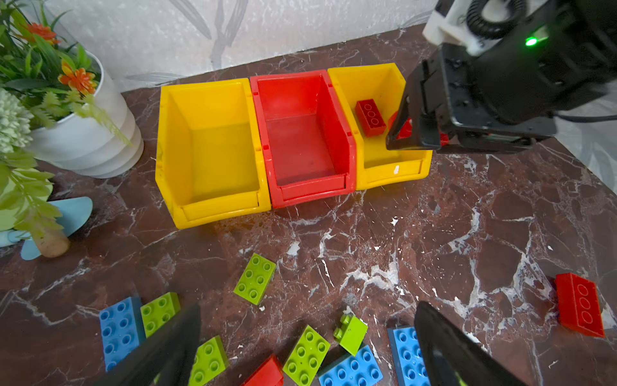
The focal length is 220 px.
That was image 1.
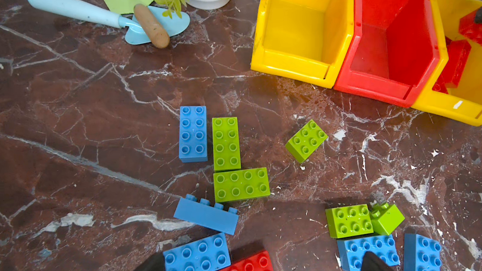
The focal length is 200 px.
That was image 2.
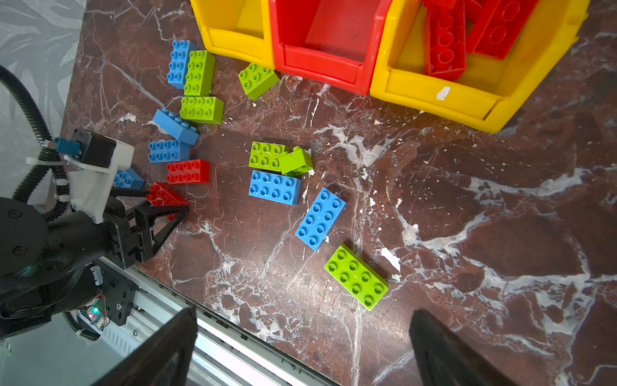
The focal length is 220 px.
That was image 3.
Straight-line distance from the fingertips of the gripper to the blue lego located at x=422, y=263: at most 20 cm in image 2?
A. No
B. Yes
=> A.
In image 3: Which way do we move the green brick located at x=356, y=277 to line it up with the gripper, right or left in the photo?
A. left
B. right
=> A.
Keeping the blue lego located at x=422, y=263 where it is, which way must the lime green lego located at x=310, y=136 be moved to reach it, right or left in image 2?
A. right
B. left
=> A.
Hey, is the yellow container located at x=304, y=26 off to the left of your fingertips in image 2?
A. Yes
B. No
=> B.
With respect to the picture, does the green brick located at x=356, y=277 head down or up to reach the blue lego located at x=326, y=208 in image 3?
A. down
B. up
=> B.
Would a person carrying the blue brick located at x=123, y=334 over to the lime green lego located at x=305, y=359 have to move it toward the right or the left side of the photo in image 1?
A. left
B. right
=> B.
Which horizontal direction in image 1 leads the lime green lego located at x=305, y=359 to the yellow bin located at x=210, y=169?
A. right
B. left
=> B.
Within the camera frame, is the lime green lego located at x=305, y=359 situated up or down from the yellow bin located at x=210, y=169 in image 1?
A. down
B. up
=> A.
